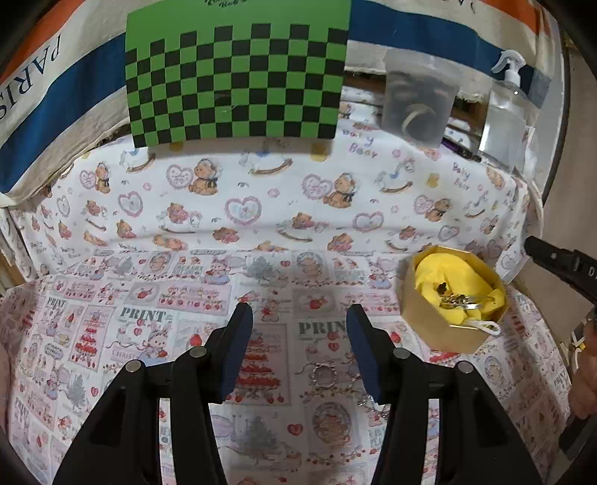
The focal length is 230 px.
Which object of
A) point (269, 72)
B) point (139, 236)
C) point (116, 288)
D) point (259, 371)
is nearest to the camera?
point (269, 72)

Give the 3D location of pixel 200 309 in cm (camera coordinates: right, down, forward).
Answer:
(-8.9, 5.5, 19.1)

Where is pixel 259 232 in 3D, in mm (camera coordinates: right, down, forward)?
(-41, -18, 243)

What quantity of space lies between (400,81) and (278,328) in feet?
0.907

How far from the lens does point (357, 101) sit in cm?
25.3

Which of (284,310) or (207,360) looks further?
(284,310)

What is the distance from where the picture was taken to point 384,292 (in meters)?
0.232

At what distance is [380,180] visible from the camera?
214 millimetres

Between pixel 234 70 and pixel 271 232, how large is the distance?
166mm

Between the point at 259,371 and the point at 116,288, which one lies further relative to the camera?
the point at 116,288

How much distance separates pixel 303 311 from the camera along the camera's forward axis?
0.204 m

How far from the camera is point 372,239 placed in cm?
26.2

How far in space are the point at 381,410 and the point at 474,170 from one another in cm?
27.2

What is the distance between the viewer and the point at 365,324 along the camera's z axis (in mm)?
96

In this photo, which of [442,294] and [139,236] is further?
[139,236]

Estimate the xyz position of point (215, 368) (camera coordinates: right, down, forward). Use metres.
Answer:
(-0.029, 0.042, 0.069)

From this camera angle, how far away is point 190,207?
8.41 inches

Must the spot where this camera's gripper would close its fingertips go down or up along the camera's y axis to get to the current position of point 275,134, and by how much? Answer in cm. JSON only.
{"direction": "up", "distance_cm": 12.3}

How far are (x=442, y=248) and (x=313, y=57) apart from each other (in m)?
0.240

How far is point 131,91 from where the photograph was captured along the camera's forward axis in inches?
4.51

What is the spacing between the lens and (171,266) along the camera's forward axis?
22.8 centimetres

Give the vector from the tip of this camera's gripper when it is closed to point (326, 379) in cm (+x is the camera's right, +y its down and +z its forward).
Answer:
(2.3, 6.7, 2.7)

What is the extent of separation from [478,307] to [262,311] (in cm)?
22.1

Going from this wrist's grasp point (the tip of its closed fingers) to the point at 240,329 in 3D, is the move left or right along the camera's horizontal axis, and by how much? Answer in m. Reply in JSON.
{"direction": "left", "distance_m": 0.025}

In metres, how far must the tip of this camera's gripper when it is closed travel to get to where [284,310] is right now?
0.076

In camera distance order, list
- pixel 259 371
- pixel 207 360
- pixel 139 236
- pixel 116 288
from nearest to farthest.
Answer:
1. pixel 207 360
2. pixel 259 371
3. pixel 116 288
4. pixel 139 236

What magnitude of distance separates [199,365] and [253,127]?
0.522 ft
